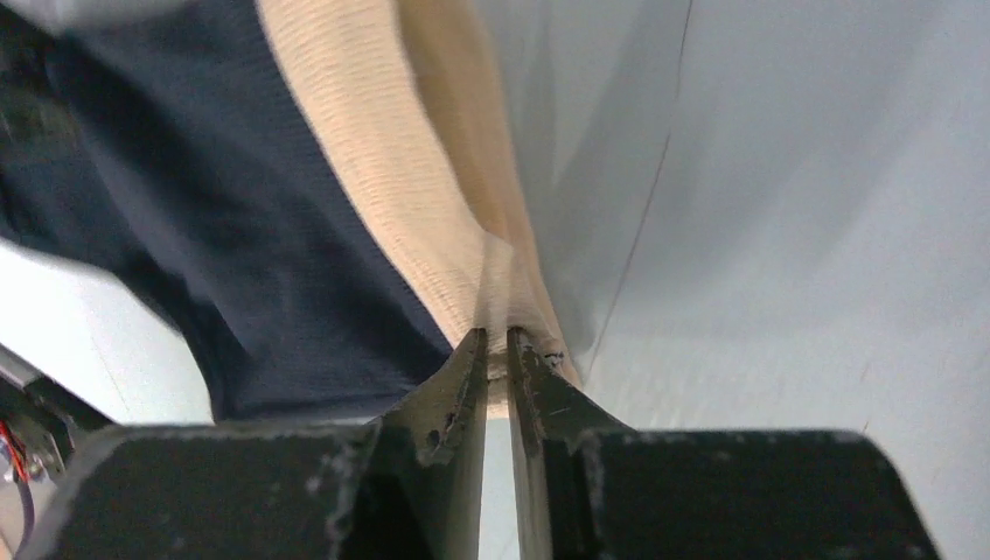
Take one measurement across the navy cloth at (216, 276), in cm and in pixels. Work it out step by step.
Real size ≈ 15.6 cm
Opposite edges: (77, 34), (296, 414)
Size in the image = sqrt((296 - 77)^2 + (414 - 34)^2) = 439 px
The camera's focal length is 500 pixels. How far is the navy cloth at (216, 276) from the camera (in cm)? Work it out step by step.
Distance = focal length * real size / size in the image = 500 * 15.6 / 439 = 17.8 cm
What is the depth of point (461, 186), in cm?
13.1
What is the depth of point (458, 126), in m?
0.13
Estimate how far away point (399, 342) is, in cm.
17.3
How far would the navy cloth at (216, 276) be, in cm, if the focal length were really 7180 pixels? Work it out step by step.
Distance = focal length * real size / size in the image = 7180 * 15.6 / 439 = 255.1 cm
